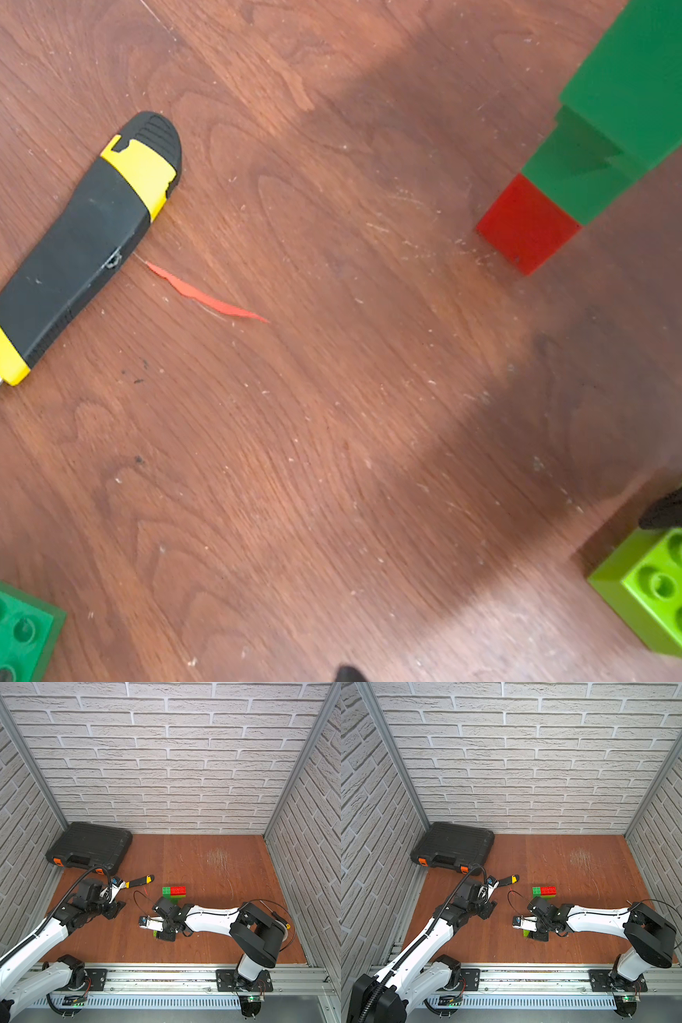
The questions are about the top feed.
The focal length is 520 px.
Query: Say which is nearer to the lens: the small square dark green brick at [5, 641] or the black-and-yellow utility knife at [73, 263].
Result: the small square dark green brick
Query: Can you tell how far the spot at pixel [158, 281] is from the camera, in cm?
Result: 23.9 cm
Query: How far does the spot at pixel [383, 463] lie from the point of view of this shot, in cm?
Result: 23.5 cm
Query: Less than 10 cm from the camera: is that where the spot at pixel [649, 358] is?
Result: nope
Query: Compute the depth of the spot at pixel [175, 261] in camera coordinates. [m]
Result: 0.244 m
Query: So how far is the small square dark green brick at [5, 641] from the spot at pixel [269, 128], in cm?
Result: 25.2 cm
